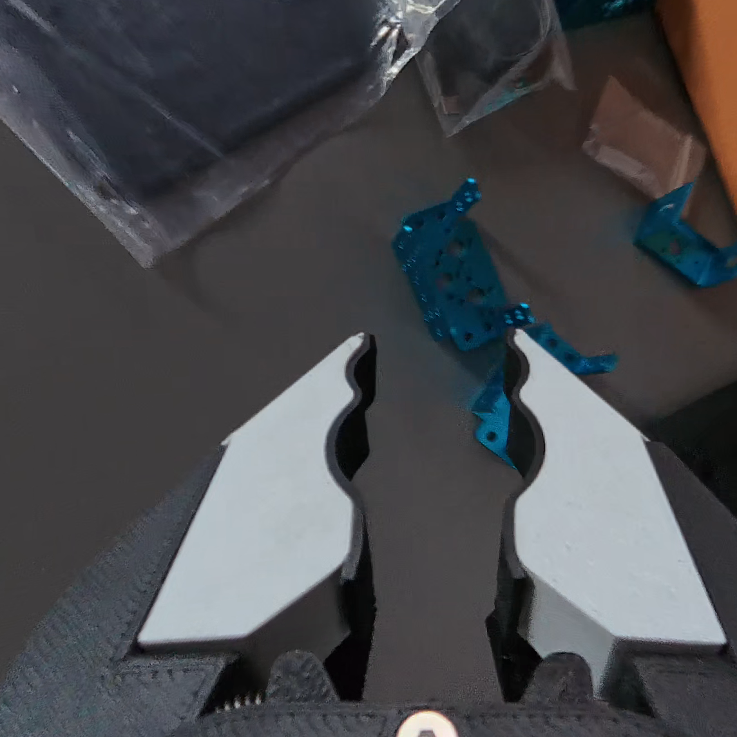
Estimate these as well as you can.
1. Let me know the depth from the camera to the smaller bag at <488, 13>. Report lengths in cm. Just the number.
20.6
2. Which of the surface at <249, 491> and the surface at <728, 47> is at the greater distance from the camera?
surface at <728, 47>
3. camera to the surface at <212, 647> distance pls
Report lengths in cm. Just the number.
6.5
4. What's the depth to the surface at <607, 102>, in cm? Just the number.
22.3
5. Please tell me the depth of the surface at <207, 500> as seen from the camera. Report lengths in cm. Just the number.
8.7
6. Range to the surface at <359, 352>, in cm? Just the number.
12.4
